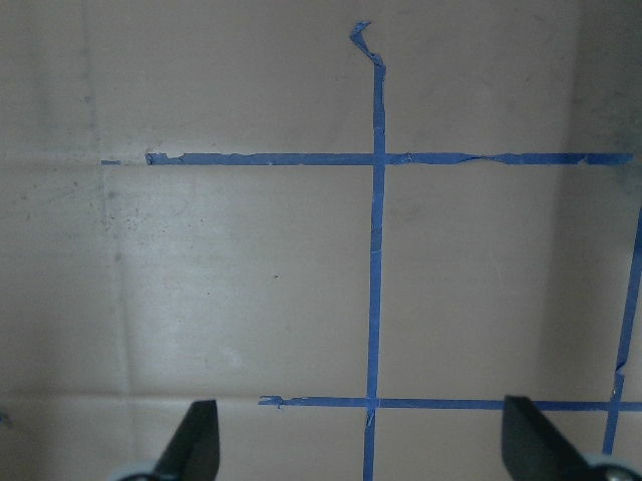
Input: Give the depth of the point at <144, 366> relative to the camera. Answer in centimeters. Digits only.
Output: 46.6
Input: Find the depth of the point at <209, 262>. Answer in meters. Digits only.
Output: 0.439
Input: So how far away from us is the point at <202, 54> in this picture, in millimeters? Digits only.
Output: 398
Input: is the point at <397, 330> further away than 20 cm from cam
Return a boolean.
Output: True
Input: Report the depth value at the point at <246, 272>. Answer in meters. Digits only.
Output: 0.440
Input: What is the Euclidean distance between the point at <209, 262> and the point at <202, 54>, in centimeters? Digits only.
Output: 18.5
